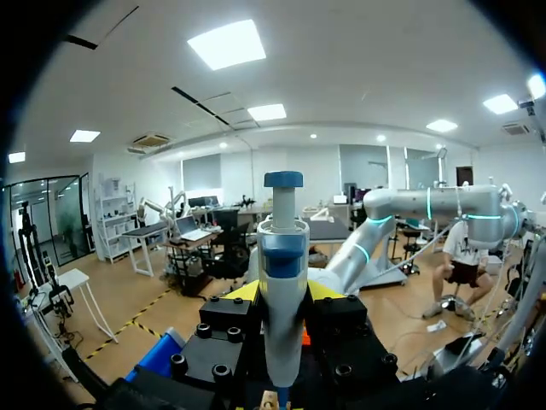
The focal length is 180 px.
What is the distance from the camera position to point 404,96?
1787 mm

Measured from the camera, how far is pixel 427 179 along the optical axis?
4.532 m

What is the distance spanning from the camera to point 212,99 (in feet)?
6.739

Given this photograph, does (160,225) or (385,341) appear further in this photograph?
(160,225)

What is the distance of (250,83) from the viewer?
70.42 inches

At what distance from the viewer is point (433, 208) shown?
1.316 feet

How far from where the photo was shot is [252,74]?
160.1 cm

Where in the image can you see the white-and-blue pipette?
(283, 248)

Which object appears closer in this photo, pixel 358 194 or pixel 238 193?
pixel 358 194

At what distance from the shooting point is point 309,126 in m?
3.414

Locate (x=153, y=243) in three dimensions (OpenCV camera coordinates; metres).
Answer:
(-3.519, 0.823, 4.006)

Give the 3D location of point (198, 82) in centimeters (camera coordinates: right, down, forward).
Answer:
(-97.6, -153.5, 153.8)

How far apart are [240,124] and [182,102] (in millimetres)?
1514

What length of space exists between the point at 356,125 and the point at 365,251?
12.045ft

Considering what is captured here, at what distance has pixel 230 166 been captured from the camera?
5390 mm

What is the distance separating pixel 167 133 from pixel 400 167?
6.538 metres

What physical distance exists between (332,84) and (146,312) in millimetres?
3680
